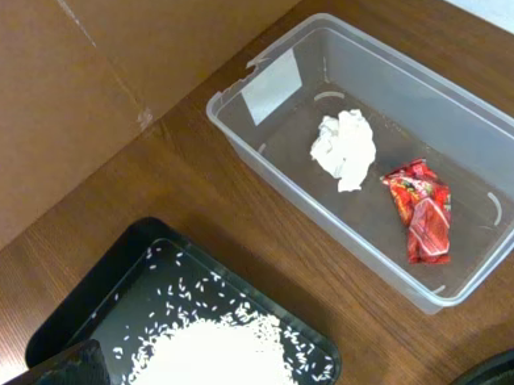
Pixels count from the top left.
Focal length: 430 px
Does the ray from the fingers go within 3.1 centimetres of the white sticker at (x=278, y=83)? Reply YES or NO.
NO
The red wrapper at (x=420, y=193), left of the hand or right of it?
right
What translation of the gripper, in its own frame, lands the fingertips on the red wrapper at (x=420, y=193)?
right: 11 centimetres, down: 11 centimetres and forward: 34 centimetres
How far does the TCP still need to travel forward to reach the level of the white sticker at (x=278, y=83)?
45 centimetres
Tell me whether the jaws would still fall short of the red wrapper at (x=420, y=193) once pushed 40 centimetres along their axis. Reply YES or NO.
NO
